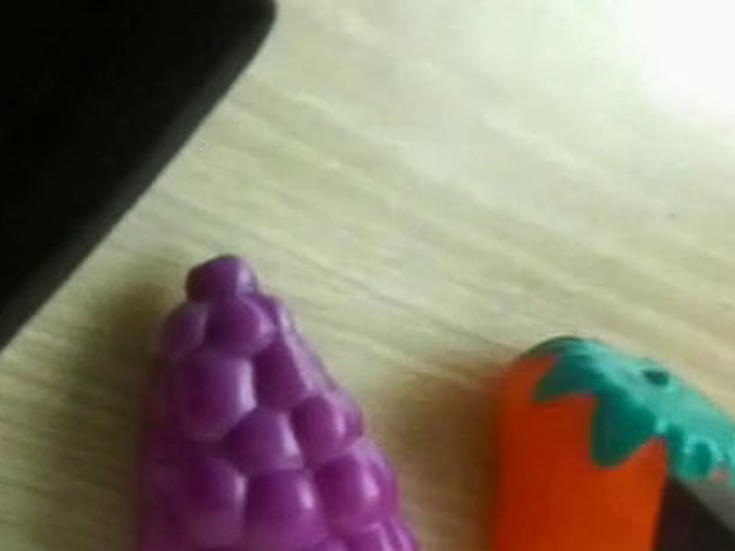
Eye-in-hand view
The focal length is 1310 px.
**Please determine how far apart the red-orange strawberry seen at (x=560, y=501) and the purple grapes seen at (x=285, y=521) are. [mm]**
64 millimeters.

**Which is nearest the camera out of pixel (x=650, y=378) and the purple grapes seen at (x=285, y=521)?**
The purple grapes seen at (x=285, y=521).

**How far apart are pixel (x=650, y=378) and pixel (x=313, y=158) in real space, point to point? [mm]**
73 millimeters.

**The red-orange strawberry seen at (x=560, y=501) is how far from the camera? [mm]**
250 millimeters.

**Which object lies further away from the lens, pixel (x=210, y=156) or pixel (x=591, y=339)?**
Pixel (x=591, y=339).

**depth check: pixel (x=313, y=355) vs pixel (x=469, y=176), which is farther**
Pixel (x=469, y=176).

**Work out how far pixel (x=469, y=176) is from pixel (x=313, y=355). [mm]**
59 millimeters.

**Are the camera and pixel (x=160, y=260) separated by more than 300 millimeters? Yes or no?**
No.

